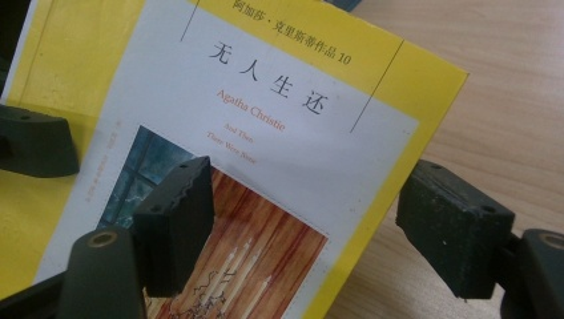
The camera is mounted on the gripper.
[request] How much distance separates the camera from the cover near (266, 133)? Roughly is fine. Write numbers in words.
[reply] four inches
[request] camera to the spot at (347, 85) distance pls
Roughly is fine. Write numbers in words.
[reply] four inches
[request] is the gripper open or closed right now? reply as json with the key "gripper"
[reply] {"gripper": "open"}
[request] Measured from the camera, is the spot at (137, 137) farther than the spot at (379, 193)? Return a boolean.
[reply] true
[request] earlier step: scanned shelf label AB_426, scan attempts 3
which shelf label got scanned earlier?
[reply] AB_426
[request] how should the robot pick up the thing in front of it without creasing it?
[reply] grip it gently by its edges
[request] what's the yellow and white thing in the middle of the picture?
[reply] an agatha christie book
